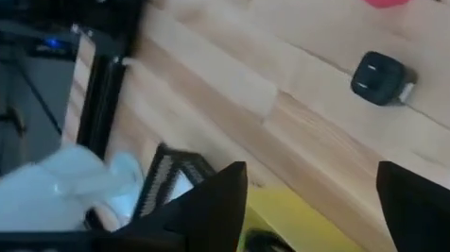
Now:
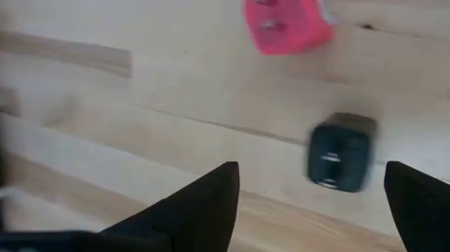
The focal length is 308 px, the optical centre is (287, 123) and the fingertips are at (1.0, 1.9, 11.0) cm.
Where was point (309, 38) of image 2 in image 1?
out of view
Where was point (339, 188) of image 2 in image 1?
[371, 100]
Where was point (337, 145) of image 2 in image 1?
[380, 67]
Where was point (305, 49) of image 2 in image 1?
[386, 6]
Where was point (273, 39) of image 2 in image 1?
out of view
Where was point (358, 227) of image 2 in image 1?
[373, 152]
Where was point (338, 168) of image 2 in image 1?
[375, 83]
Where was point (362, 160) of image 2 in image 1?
[394, 87]
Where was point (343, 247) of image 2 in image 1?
[356, 165]
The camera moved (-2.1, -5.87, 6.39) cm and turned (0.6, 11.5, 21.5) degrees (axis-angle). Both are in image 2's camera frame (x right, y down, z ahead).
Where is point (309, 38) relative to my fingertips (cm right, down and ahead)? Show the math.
In image 1: out of view, so can't triangulate
Estimated depth ≈ 14.6 cm
Right of the camera = (x - centre x) * depth / focal length = (309 - 287) * 14.6 / 308 = 1.0 cm
Down from the camera = (y - centre y) * depth / focal length = (38 - 123) * 14.6 / 308 = -4.0 cm
From the fingertips = (right, down, depth) - fingertips = (1.0, -4.0, 14.6) - (1.0, 1.9, 11.0) = (0.0, -5.9, 3.6) cm
Between the fingers? no
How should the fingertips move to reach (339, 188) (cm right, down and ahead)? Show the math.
In image 1: (371, 100)
Lens distortion: small
With the camera's turn undone = (371, 100) rotated by (-0.6, -11.5, -21.5) degrees = (295, 87)
Shift in y = 87 - 188 = -101 px
Pixels from centre = 87 - 123 = -36 px
Depth = (focal length * move down - pixels from centre * move ahead) / shift = (308 * (-5.87) - (-36) * 6.39) / (-101) = (-1807.96 - (-230.04)) / (-101) = -1577.92 / (-101) = 15.6 cm
Right of the camera = (x - centre x) * depth / focal length = (339 - 287) * 15.6 / 308 = 2.6 cm
Down from the camera = (y - centre y) * depth / focal length = (188 - 123) * 15.6 / 308 = 3.3 cm
From the fingertips = (right, down, depth) - fingertips = (2.6, 3.3, 15.6) - (1.0, 1.9, 11.0) = (1.6, 1.4, 4.6) cm
Between the fingers? no
